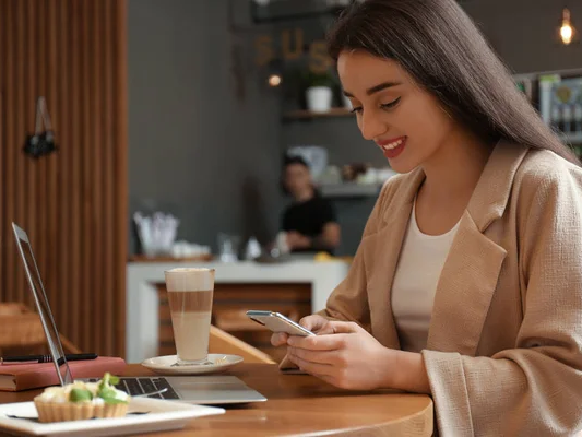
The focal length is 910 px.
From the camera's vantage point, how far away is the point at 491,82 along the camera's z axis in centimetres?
175

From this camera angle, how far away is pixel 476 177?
6.18ft

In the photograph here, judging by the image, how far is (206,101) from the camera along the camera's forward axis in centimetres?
692

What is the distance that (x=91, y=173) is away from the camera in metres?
5.72

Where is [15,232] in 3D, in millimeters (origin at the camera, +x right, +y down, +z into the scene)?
(-407, 20, 1343)

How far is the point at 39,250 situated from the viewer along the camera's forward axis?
5.79 metres

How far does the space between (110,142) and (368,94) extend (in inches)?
164

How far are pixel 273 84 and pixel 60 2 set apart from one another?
243 centimetres

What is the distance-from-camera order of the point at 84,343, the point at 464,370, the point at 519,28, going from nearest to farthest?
the point at 464,370 → the point at 84,343 → the point at 519,28

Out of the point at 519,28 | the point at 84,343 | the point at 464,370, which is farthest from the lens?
the point at 519,28

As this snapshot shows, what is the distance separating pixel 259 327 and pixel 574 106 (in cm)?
329

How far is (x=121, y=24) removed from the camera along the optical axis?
5721mm

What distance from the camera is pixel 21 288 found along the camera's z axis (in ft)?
19.2

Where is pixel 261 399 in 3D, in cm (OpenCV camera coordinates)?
(-4, 26, 131)

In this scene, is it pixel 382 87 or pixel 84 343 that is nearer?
pixel 382 87

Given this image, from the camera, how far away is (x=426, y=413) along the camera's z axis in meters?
1.30

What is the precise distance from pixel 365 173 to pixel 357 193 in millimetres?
176

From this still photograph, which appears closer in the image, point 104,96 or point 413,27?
point 413,27

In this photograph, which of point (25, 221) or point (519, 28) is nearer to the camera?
point (25, 221)

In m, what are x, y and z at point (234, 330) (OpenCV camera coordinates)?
(-0.32, 0.64, 5.18)

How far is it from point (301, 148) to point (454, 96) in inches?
241

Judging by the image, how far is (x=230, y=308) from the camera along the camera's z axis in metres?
5.34

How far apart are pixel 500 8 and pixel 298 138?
2.03m
